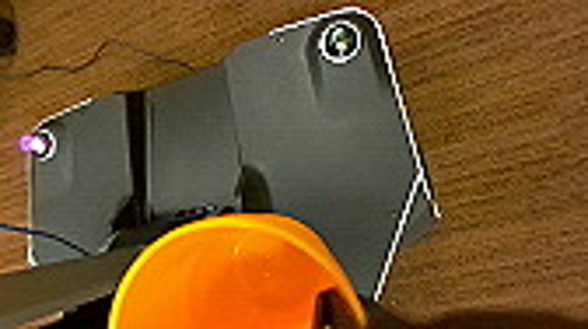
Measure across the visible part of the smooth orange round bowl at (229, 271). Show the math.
True span ~ 7.4 cm
Edges: (127, 271), (341, 271)
Span in the image = 341 - 127 = 214 px
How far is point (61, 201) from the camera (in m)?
0.55
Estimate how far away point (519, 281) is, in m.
0.50
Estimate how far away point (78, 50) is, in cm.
80.4
